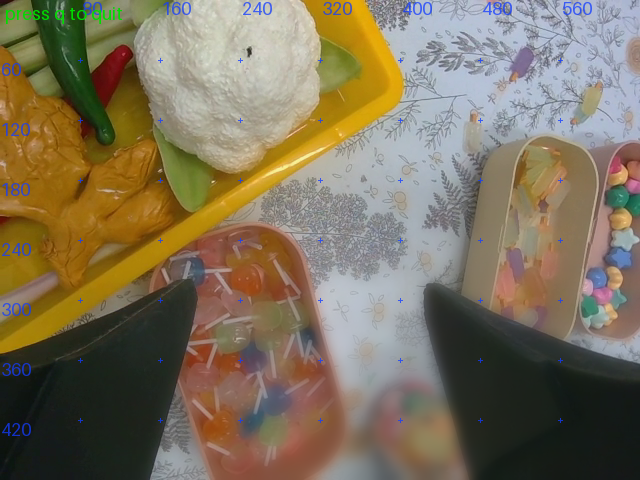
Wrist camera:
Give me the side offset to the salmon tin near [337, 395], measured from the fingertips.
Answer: Right 2.0 centimetres
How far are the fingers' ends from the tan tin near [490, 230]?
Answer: 24.0 centimetres
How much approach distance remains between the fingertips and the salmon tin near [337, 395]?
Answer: 1.5 centimetres
